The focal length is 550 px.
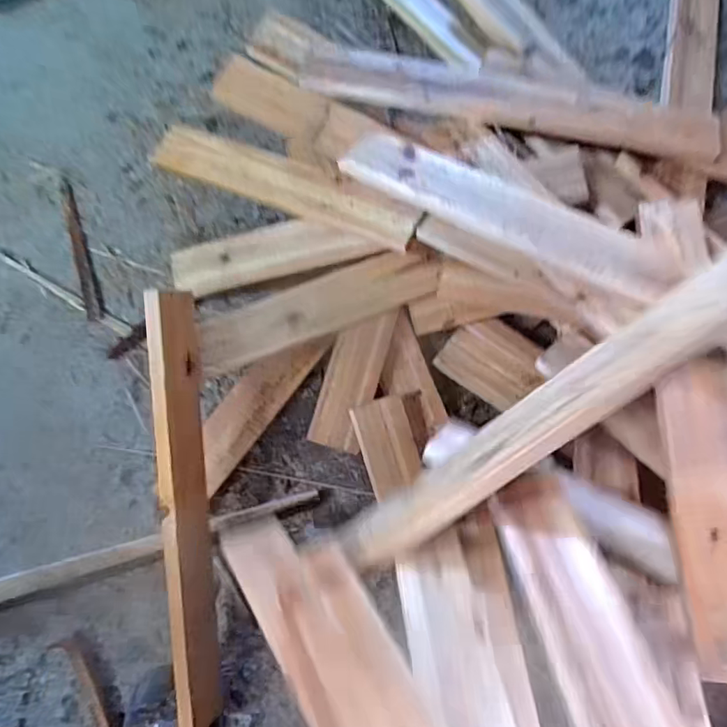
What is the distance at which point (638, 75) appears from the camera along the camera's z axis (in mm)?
755

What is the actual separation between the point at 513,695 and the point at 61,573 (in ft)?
1.75

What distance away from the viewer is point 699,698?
1.213 feet

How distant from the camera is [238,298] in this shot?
71.0 centimetres

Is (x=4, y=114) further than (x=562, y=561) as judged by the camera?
Yes

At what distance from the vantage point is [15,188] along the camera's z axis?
708mm

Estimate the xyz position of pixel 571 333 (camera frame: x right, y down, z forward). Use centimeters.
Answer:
(23.6, -3.4, 62.1)

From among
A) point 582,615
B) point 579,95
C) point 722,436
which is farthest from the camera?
point 579,95

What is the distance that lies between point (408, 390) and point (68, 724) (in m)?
0.56

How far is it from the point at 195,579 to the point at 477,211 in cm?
49.7

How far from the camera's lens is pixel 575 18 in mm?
765

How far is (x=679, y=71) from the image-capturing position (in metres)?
0.71

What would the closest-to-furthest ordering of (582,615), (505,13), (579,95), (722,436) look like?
(582,615), (722,436), (579,95), (505,13)

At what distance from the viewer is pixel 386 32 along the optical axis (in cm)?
75.5

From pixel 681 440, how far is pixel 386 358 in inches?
12.68

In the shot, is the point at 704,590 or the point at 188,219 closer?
the point at 704,590

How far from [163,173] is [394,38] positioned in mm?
366

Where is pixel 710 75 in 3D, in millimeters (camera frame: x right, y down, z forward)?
(441, -367, 696)

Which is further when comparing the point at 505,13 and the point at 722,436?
the point at 505,13

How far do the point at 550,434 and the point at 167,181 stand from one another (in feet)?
1.90

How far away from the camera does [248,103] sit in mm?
689

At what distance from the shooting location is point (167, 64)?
0.74m

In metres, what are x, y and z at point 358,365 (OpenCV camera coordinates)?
(-0.006, 0.002, 0.653)
